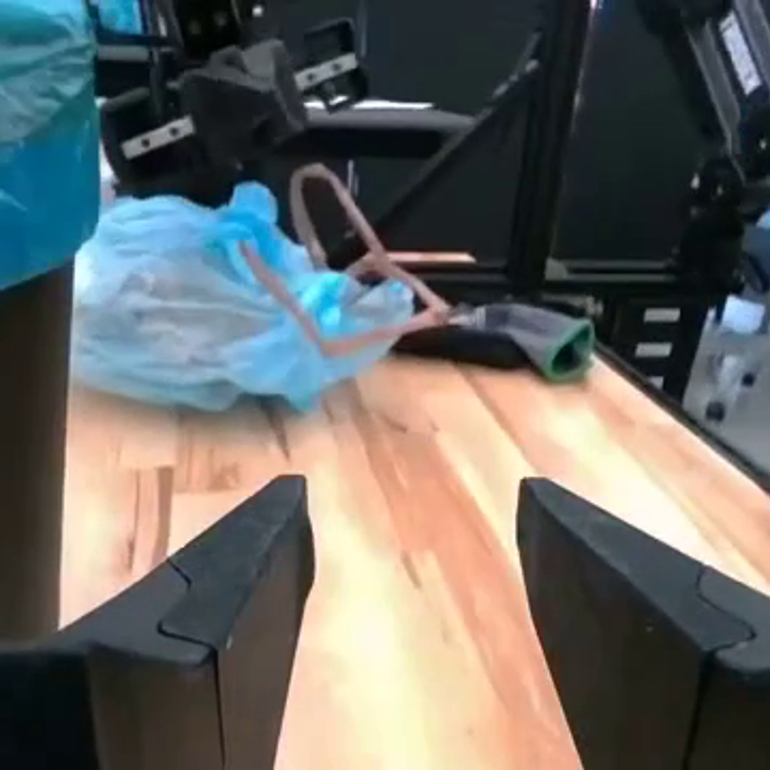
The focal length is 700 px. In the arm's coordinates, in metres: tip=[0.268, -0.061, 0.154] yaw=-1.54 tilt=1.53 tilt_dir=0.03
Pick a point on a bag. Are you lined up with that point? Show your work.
Bag: at (219, 317)
Going straight down, the gripper lands: below the image
Gap right in the image: about -0.101 m
Gap up in the image: about 0.349 m
Image right, in the arm's axes = (cos(yaw), sin(yaw)) = (cos(-1.54), sin(-1.54)) = (0.031, -1.000)
Image up, in the arm's axes = (-sin(yaw), cos(yaw)) = (1.000, 0.031)
Move = gap right * image right + gap up * image up = -0.101 * (0.031, -1.000) + 0.349 * (1.000, 0.031) = (0.346, 0.112) m
New position = tip + move = (0.268, -0.061) + (0.346, 0.112) = (0.614, 0.051) m
Distance to move = sqrt(0.346^2 + 0.112^2) = 0.364 m
Lined up (within 0.02 m)? 0.364 >= 0.02, so no
